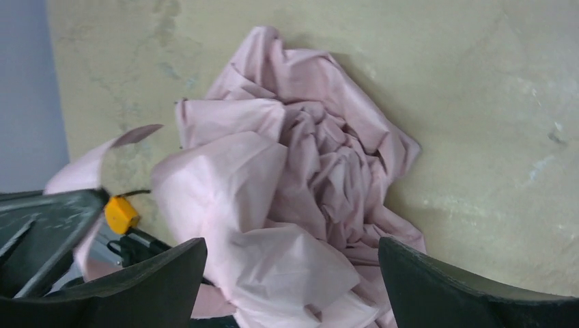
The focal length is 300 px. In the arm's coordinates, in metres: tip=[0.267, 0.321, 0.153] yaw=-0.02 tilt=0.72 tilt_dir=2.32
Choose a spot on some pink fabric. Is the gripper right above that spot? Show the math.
Pink fabric: at (286, 167)
Where the gripper would land: (356, 189)
Offset right in the picture ≈ -0.039 m
Offset up in the picture ≈ 0.020 m
Picture right, in the arm's axes = (cos(yaw), sin(yaw)) = (cos(-0.02), sin(-0.02)) = (1.000, -0.020)
Picture up, in the arm's axes = (-sin(yaw), cos(yaw)) = (0.020, 1.000)
Move = offset right * picture right + offset up * picture up = -0.039 * (1.000, -0.020) + 0.020 * (0.020, 1.000) = (-0.039, 0.021) m
Target = tip + move = (0.267, 0.321) + (-0.039, 0.021) = (0.228, 0.342) m
Distance to move = sqrt((-0.039)^2 + 0.021^2) = 0.044 m
Lined up (within 0.02 m)? 0.044 >= 0.02, so no
